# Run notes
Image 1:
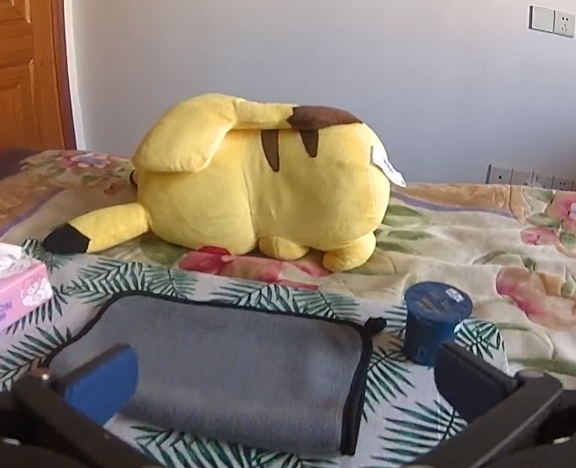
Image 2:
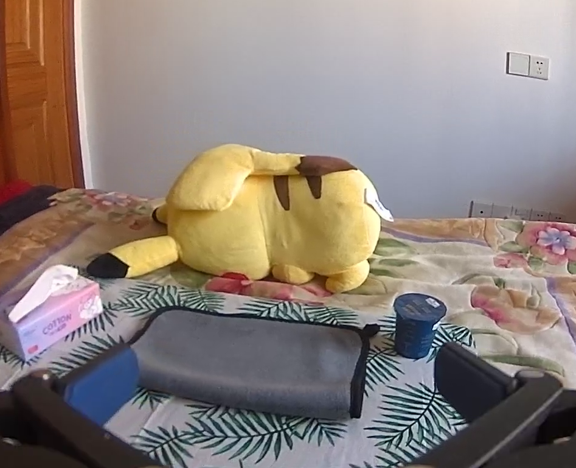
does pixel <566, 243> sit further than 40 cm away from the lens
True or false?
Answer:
true
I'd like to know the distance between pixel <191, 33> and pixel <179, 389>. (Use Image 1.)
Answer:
Close to 149.3 cm.
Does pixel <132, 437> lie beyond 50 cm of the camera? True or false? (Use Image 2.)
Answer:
false
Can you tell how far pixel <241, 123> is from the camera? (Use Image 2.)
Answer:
That's 174.6 cm.
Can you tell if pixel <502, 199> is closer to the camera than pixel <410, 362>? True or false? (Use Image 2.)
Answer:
false
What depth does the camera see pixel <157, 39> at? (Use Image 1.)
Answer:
Approximately 158.4 cm.
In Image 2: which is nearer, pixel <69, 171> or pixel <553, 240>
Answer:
Pixel <553, 240> is in front.
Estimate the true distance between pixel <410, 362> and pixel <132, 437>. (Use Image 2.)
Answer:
roughly 33.7 cm
